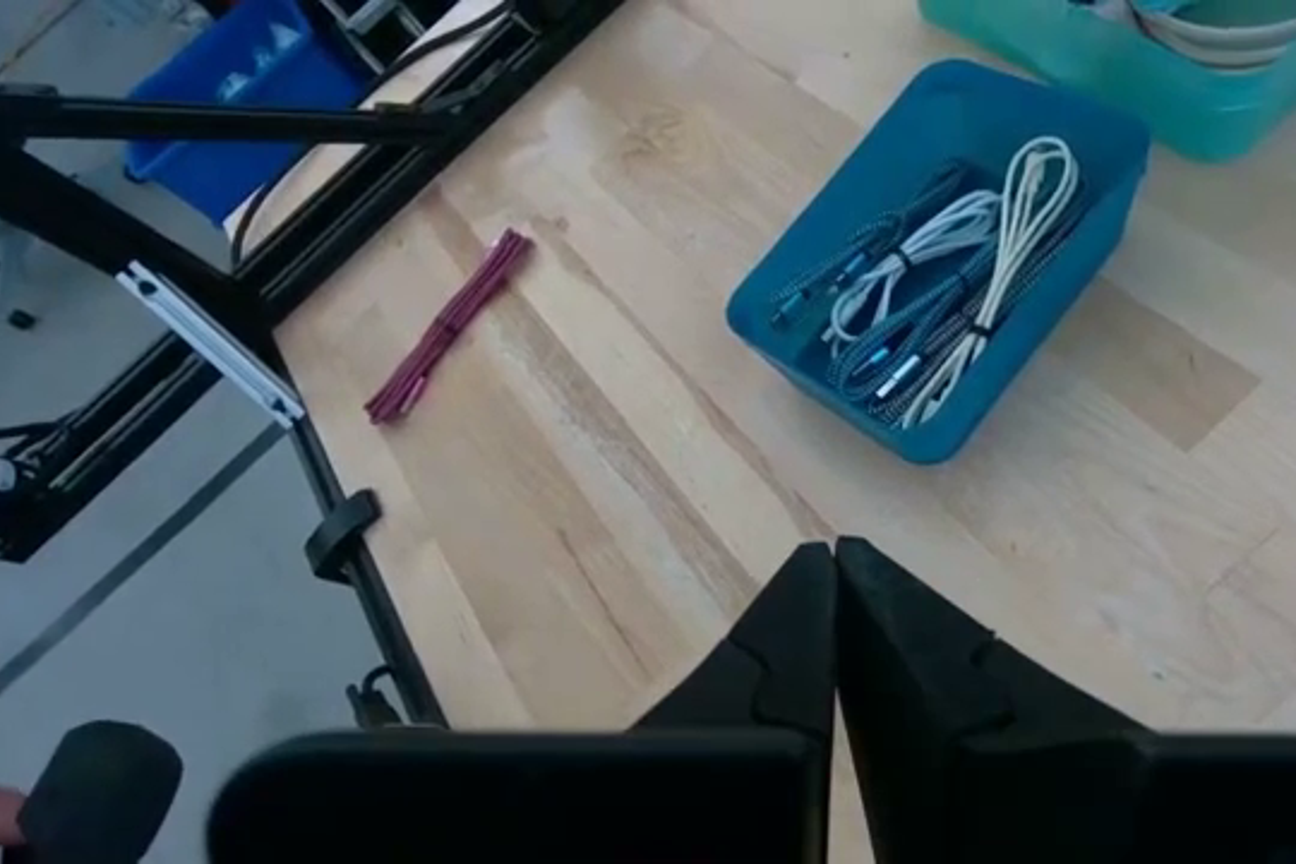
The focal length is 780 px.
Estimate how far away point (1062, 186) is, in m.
0.383
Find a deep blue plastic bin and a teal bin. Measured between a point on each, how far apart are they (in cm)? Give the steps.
Deep blue plastic bin: at (970, 111), depth ≈ 42.5 cm
Teal bin: at (1210, 109), depth ≈ 37.6 cm
Gap in the image plane ≈ 10.5 cm
Depth gap = 42.5 − 37.6 = 4.9 cm
Distance = √(gap in the image plane² + depth gap²) = √(10.5² + 4.9²) = 11.6 cm
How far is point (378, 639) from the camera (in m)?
0.480
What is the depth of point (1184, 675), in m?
0.317
